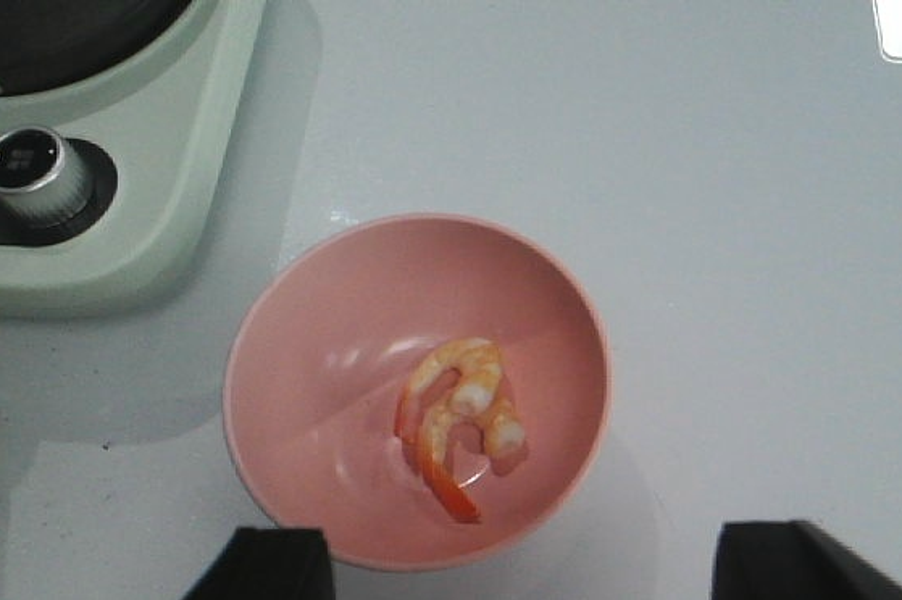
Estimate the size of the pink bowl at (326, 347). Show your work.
Physical size ≈ 13.3 cm
Edges: (225, 392), (609, 392)
Size in the image = 609 - 225 = 384 px
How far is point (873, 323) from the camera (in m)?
0.355
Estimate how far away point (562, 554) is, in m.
0.312
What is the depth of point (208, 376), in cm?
34.7
